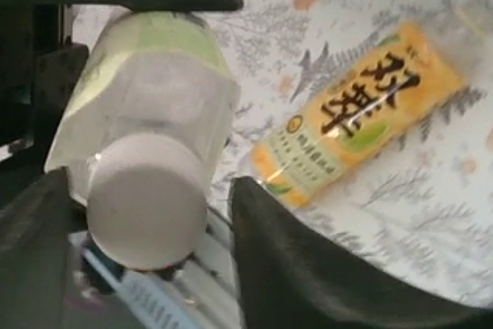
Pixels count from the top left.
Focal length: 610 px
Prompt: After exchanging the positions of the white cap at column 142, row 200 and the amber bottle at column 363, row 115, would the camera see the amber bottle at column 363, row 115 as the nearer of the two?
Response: yes

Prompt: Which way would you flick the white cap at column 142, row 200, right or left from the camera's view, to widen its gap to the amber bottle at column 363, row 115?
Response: left

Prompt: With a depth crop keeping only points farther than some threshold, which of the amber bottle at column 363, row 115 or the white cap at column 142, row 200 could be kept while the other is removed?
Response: the amber bottle

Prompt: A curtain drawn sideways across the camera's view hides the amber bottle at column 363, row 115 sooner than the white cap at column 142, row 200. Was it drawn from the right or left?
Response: right

